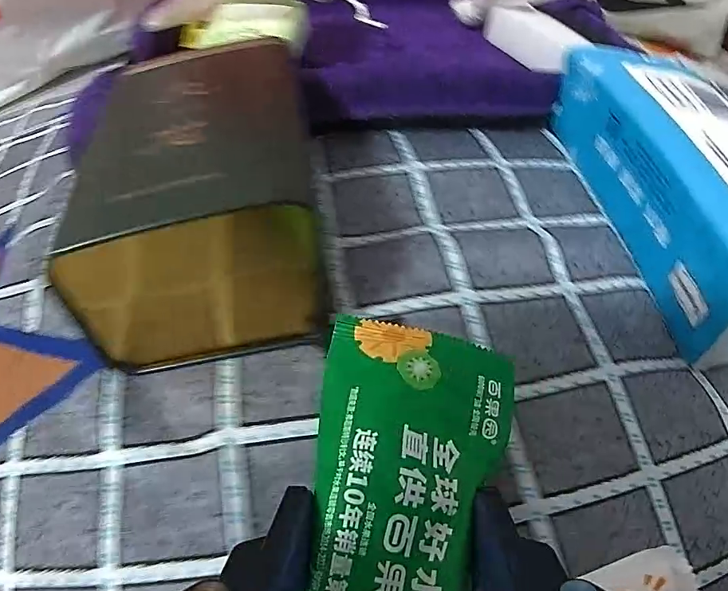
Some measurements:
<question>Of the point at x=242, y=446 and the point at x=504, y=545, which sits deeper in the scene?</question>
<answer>The point at x=242, y=446.</answer>
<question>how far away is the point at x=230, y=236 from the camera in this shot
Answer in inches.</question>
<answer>4.8in.</answer>
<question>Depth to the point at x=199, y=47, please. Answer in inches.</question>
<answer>9.2in.</answer>
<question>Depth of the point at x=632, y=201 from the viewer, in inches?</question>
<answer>7.2in.</answer>
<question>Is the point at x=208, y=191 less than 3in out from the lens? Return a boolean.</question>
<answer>False</answer>
